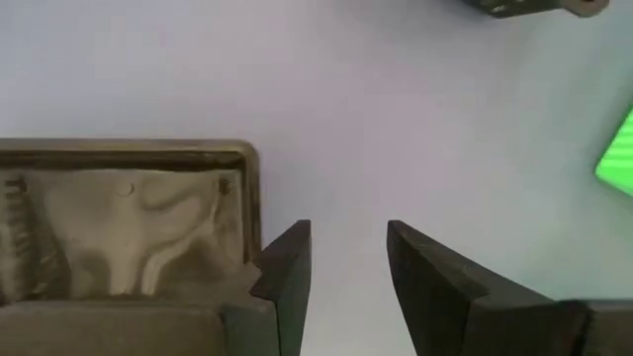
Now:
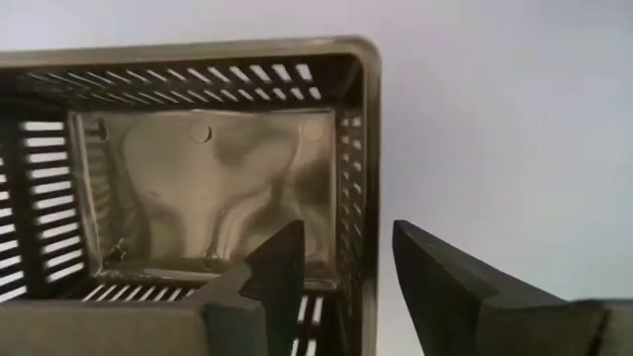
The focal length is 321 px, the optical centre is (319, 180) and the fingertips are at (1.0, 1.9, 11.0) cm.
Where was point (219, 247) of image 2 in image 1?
[143, 286]
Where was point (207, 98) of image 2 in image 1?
[128, 162]
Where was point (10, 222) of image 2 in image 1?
out of view
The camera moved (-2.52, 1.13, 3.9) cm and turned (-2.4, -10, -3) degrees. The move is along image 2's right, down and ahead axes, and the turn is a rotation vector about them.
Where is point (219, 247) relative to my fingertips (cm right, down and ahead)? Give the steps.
Match in image 1: (143, 286)
Lens distortion: small, but there's too little parallax to triangulate reliably
Estimated depth ≈ 16.3 cm
Right of the camera = (x - centre x) · depth / focal length = (219 - 319) · 16.3 / 321 = -5.1 cm
Down from the camera = (y - centre y) · depth / focal length = (247 - 180) · 16.3 / 321 = 3.4 cm
Offset = (right, down, depth) - fingertips = (-5.1, 3.4, 16.3) - (1.0, 1.9, 11.0) = (-6.1, 1.5, 5.3) cm
Is that point where the fingertips would close? no
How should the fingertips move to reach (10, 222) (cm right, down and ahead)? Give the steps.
Match in image 1: out of view, so can't triangulate
Estimated depth ≈ 13.5 cm
Right of the camera ≈ -13.2 cm
Down from the camera ≈ 1.8 cm
Offset = (right, down, depth) - fingertips = (-13.2, 1.8, 13.5) - (1.0, 1.9, 11.0) = (-14.2, -0.1, 2.5) cm
Is that point where the fingertips would close? no
